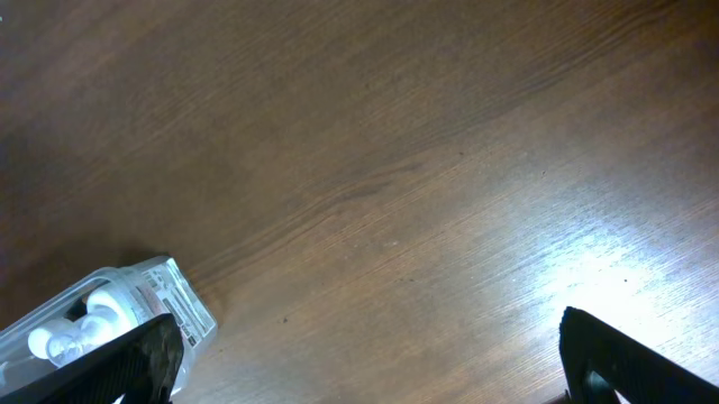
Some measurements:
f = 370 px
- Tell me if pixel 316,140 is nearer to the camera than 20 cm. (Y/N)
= N
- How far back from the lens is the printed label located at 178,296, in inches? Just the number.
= 14.9
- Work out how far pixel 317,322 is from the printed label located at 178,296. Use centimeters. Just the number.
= 15.1
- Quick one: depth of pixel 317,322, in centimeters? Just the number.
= 41.4
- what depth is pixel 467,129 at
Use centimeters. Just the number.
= 37.6
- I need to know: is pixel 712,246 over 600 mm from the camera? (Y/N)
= N
